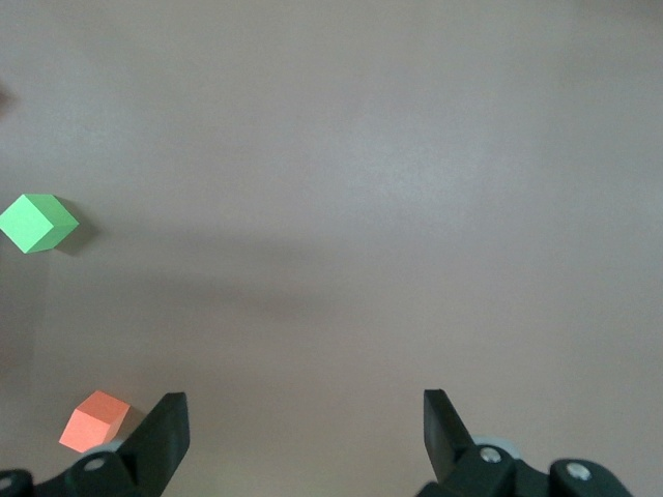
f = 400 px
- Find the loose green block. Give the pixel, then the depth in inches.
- <38, 223>, 22.2 in
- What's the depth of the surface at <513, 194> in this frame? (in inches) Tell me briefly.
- The surface at <513, 194> appears at a camera distance of 24.3 in.
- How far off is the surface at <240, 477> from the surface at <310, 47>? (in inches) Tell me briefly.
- The real-world distance between the surface at <310, 47> and the surface at <240, 477> is approximately 28.0 in.
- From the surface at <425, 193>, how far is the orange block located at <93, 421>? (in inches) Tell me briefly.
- From the surface at <425, 193> to the orange block located at <93, 421> it is 24.3 in.
